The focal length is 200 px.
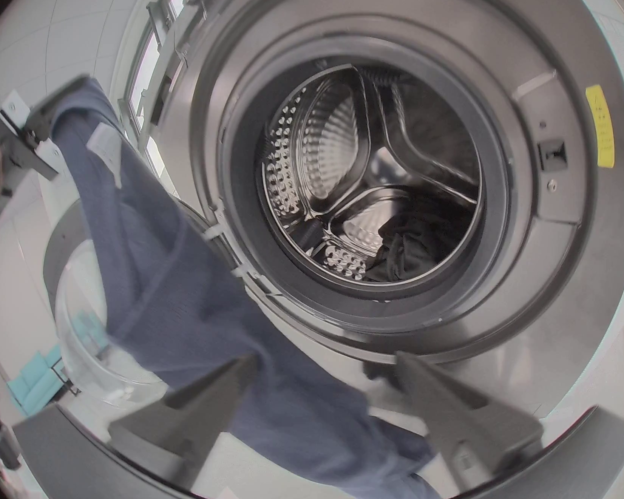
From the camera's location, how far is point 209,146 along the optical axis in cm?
23.7

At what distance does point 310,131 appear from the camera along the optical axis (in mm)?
456

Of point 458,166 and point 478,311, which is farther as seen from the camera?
point 458,166

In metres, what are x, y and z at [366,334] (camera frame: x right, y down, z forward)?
(0.076, 0.120, 0.255)

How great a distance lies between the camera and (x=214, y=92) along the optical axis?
0.18 m

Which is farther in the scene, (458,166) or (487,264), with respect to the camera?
(458,166)

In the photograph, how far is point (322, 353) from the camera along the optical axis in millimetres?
340

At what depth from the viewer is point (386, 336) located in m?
0.23

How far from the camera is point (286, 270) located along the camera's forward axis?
1.025 ft

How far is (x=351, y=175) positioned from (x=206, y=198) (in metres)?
0.31

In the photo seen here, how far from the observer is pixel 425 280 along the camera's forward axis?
9.07 inches

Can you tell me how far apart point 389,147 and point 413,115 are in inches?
3.28

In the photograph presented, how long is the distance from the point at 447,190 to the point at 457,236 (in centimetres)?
10.4

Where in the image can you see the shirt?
(185, 295)

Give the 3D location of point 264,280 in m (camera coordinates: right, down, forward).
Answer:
(-0.082, 0.052, 0.329)

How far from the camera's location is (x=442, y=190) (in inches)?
13.86

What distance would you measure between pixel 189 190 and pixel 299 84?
0.26 metres

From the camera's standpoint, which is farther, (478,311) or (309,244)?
(309,244)
